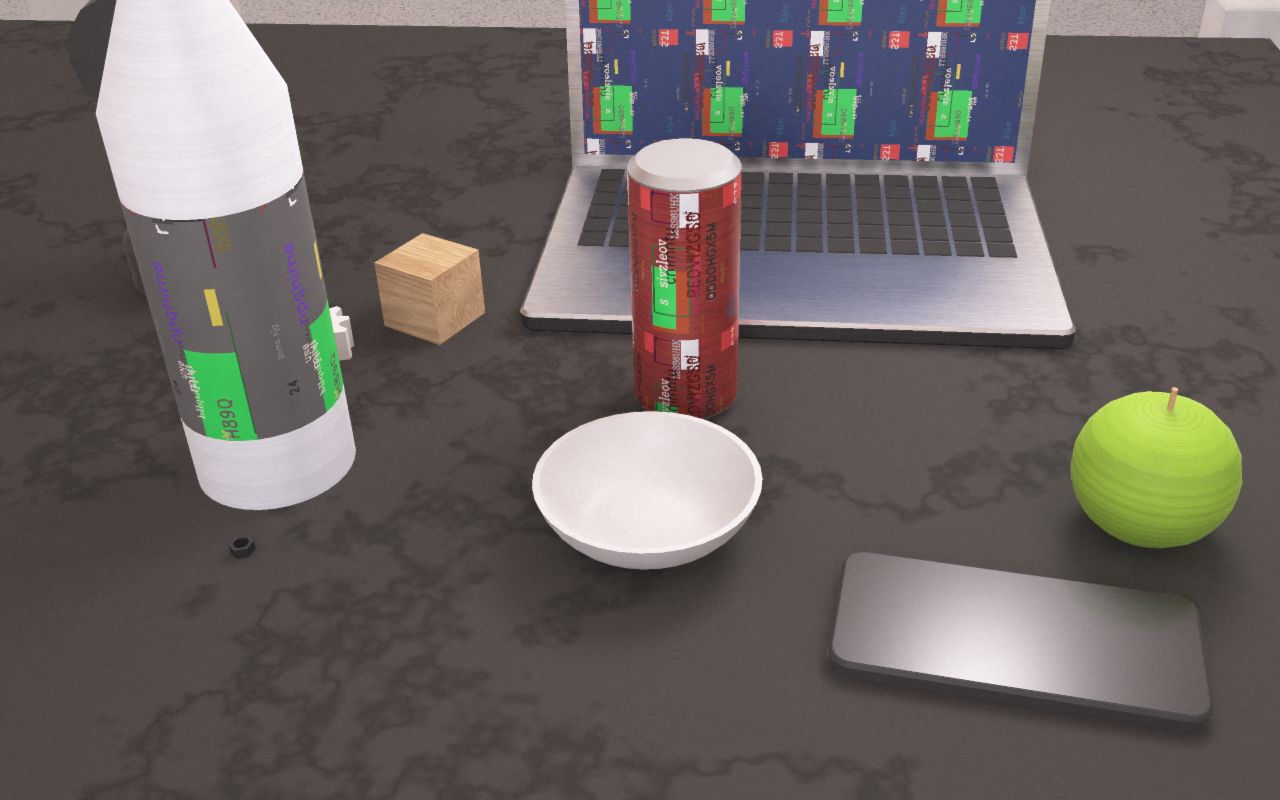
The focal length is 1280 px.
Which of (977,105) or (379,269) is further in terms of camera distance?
(977,105)

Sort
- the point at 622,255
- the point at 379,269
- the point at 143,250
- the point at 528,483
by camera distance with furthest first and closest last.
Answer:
the point at 622,255, the point at 379,269, the point at 528,483, the point at 143,250

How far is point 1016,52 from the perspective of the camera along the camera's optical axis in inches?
32.01

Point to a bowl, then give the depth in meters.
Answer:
(647, 488), 0.598 meters

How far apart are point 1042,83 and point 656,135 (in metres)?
0.353

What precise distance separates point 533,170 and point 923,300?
31.9 cm

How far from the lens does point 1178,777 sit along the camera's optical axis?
1.505 feet

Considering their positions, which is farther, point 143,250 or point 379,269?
point 379,269

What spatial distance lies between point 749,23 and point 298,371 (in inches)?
16.05

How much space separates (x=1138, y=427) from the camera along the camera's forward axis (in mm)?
532

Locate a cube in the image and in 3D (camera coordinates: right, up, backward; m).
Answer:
[430,288], at (-0.114, 0.061, -0.696)

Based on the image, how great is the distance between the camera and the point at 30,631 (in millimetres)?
536

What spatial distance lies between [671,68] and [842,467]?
34.8 centimetres

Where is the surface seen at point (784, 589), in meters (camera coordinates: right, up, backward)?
(0.062, -0.081, -0.545)

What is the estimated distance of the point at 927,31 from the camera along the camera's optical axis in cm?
81.3

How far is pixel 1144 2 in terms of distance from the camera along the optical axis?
3.107 meters

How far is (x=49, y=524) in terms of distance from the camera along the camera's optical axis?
0.594 metres

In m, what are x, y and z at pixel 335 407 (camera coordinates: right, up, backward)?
(-0.143, -0.004, -0.600)

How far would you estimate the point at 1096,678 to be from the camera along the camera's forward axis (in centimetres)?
48.8
